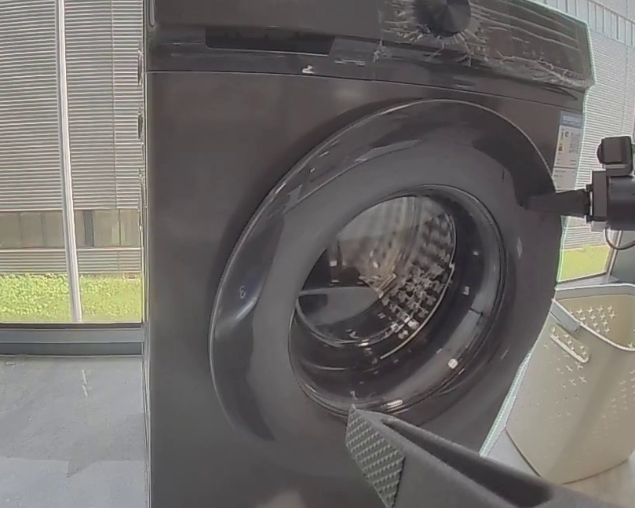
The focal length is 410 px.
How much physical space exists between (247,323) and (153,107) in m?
0.23

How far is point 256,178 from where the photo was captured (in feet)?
1.23

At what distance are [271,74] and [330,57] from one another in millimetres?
58

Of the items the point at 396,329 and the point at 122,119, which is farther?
the point at 122,119

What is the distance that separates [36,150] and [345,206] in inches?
31.01

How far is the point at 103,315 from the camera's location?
1000 mm

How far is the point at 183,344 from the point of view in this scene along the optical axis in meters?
0.41

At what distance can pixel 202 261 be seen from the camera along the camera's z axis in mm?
382

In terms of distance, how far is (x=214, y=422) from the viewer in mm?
466

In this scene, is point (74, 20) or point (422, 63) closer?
point (422, 63)

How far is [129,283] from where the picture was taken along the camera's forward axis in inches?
39.36

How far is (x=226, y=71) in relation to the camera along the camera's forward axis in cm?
32.4

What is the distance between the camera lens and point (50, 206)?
0.84 m

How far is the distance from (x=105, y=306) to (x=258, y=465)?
0.69m

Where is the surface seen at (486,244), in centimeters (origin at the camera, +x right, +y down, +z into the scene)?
(21.4, -0.9, 53.9)

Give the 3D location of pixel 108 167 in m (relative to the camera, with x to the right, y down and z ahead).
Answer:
(-0.487, -0.208, 0.872)

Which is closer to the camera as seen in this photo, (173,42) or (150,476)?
(173,42)

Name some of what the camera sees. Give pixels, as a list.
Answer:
- machine (336, 242)
- basket (602, 372)
